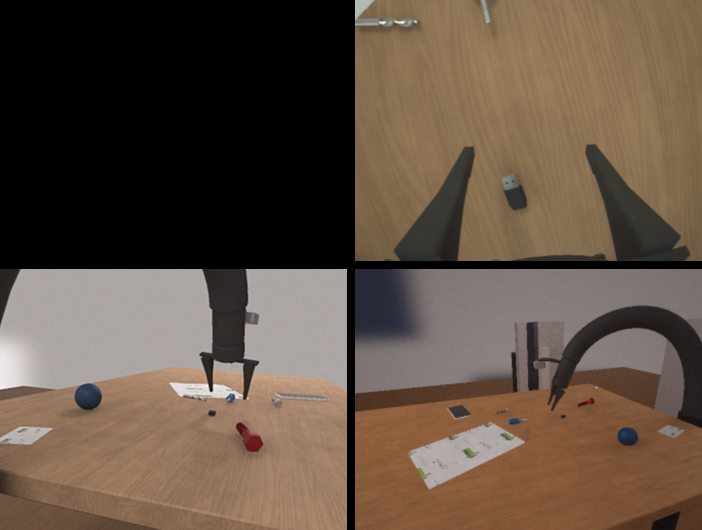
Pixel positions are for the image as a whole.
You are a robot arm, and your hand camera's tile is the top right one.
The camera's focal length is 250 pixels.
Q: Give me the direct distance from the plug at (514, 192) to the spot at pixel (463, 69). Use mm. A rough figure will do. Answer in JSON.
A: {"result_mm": 111}
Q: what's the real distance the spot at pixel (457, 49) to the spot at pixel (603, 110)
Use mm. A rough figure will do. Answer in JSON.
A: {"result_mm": 133}
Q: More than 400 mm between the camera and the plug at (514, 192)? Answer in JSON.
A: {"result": false}
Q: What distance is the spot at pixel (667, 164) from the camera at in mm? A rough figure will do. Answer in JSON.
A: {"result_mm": 208}
